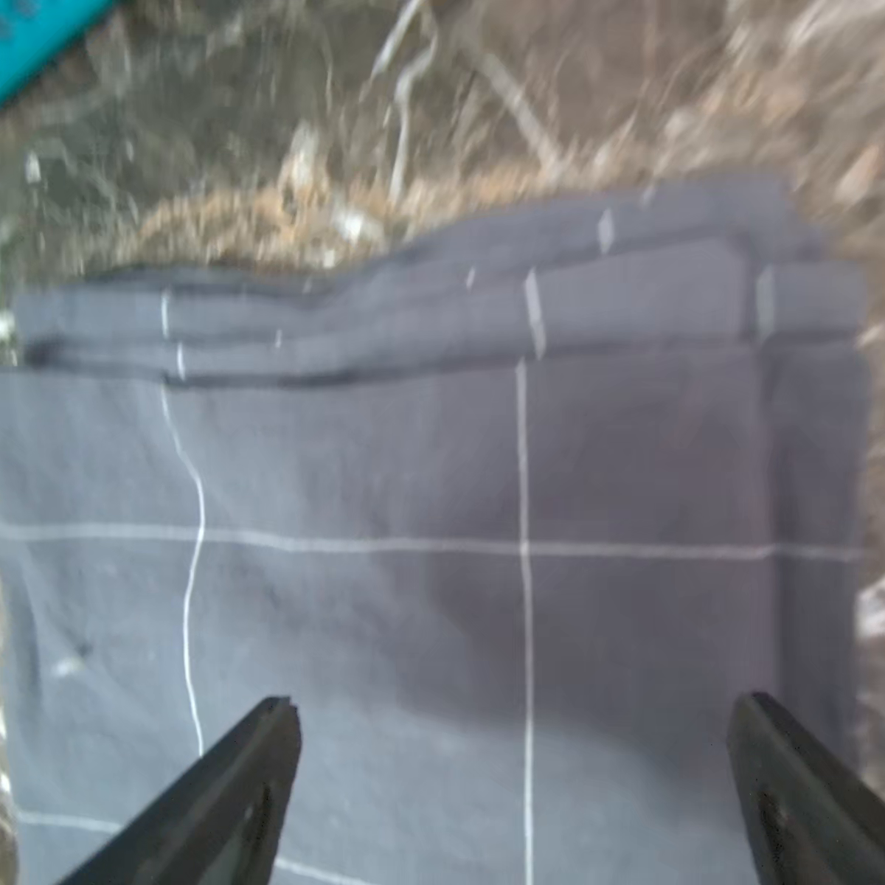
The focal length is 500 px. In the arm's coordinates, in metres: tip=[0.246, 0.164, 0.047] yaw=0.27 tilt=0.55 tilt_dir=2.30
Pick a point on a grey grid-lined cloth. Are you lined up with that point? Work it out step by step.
Grey grid-lined cloth: at (599, 542)
Going straight down, the gripper lands at: (543, 662)
Offset right in the image: about 0.013 m
Offset up in the image: about 0.030 m
Image right, in the arm's axes = (cos(yaw), sin(yaw)) = (cos(0.27), sin(0.27)) = (0.964, 0.267)
Image up, in the arm's axes = (-sin(yaw), cos(yaw)) = (-0.267, 0.964)
Move = offset right * image right + offset up * image up = 0.013 * (0.964, 0.267) + 0.030 * (-0.267, 0.964) = (0.005, 0.032) m
Target = tip + move = (0.246, 0.164) + (0.005, 0.032) = (0.251, 0.196) m
Length of the move = sqrt(0.005^2 + 0.032^2) = 0.032 m
Lined up (within 0.02 m)? 0.032 >= 0.02, so no
